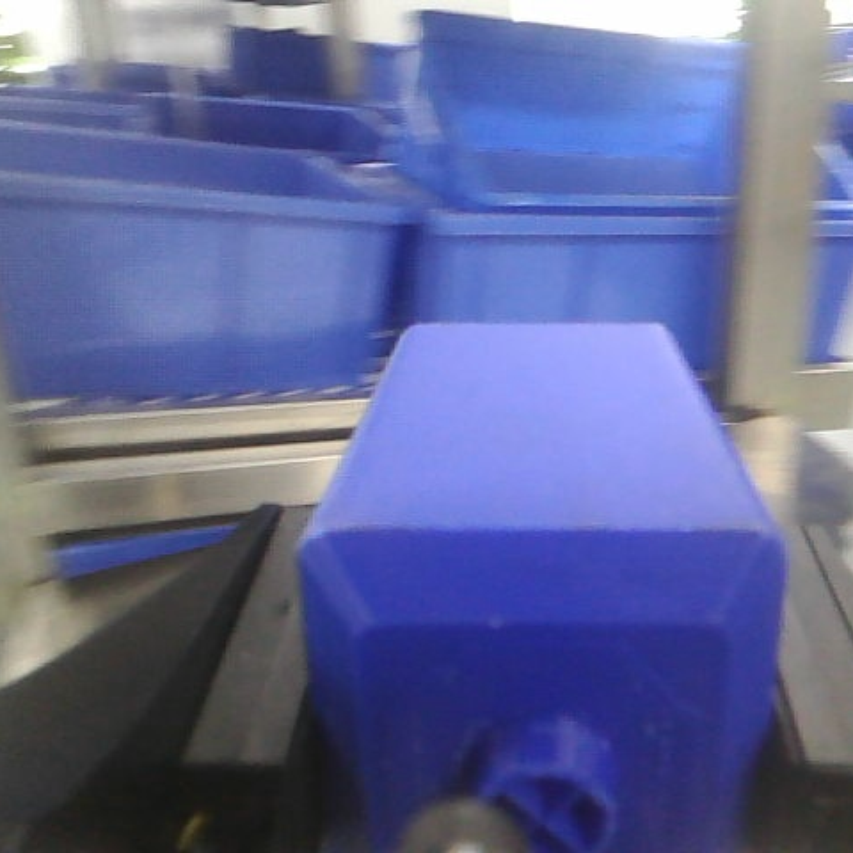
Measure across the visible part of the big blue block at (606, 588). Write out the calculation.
True span ≈ 4.3 cm
Edges: (302, 588), (784, 588)
Apparent span = 784 - 302 = 482 px
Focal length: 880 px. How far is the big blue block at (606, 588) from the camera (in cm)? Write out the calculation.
Depth = focal length · true span / apparent span = 880 · 4.3 / 482 = 7.9 cm
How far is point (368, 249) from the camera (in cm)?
70.9
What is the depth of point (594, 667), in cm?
7.7
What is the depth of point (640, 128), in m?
1.012
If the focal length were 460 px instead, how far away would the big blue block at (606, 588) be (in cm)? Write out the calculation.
Depth = focal length · true span / apparent span = 460 · 4.3 / 482 = 4.1 cm
